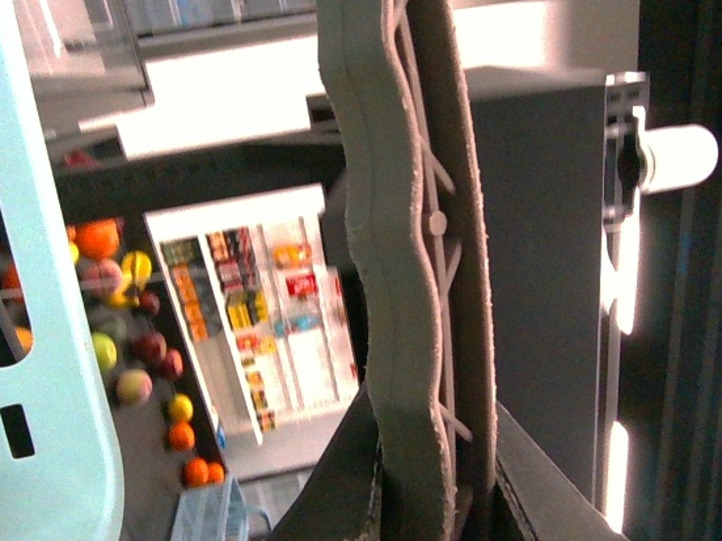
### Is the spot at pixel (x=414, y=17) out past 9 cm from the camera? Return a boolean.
false

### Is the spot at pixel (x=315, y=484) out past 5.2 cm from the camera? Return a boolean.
true

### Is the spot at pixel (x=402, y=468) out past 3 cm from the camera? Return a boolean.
true

